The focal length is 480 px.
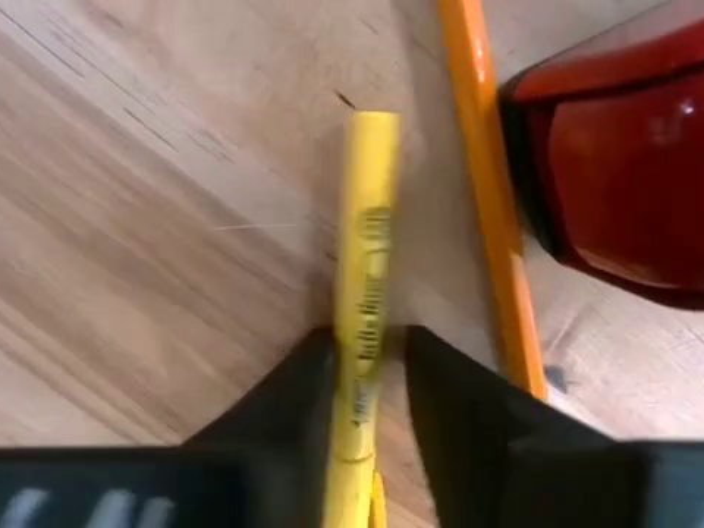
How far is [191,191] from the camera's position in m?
0.092

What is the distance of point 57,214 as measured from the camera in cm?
9.2

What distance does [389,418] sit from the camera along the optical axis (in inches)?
4.34

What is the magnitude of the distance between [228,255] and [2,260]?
0.156 ft

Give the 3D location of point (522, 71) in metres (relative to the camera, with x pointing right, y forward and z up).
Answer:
(0.031, 0.088, 0.035)

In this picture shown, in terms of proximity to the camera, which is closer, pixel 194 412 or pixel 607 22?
pixel 607 22

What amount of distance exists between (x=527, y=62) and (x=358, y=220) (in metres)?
0.042

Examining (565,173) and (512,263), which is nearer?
(565,173)

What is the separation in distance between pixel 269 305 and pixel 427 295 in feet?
0.111

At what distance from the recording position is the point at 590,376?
0.110 meters

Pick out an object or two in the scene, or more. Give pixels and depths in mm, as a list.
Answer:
- short yellow stick (367,220): 87 mm
- orange pencil (483,175): 90 mm

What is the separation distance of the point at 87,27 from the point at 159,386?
0.244ft

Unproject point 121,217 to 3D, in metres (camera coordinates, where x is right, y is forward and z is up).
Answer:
(-0.047, 0.093, 0.009)

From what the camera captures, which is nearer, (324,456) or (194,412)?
(324,456)

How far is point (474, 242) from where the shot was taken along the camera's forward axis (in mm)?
98

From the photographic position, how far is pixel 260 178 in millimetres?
92

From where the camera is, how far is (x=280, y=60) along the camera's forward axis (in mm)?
85

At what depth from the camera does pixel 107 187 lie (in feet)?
0.298
